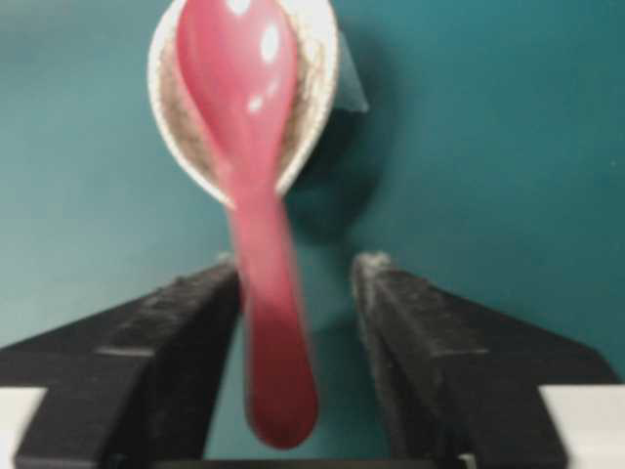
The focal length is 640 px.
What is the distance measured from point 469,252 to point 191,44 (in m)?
0.11

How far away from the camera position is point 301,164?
0.597ft

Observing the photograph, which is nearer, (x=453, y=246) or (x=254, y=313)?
(x=254, y=313)

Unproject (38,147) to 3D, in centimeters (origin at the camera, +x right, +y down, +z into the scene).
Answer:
(-10.3, -3.7, 24.1)

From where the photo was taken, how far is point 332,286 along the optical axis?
19.4 cm

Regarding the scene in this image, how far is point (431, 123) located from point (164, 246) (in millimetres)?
97

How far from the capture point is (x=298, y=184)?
210mm

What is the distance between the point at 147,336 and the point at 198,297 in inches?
0.93

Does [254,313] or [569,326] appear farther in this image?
[569,326]

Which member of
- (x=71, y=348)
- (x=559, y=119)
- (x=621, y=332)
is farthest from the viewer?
(x=559, y=119)

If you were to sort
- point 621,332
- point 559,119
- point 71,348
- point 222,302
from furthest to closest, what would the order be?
1. point 559,119
2. point 621,332
3. point 222,302
4. point 71,348

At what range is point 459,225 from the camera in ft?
0.63

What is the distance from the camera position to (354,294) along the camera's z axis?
0.19 meters

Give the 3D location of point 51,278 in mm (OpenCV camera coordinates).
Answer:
(-88, 12, 217)

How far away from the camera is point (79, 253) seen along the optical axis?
219 mm

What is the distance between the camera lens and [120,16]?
25.8cm

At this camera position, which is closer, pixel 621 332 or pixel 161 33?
pixel 621 332

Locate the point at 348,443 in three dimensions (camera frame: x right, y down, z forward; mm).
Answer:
(11, 55, 176)

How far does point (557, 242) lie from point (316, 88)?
0.08m

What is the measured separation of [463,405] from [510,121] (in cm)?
14.4

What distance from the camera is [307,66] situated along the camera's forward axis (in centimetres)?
19.8

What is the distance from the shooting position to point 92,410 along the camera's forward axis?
76mm

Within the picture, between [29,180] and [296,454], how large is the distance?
0.14m
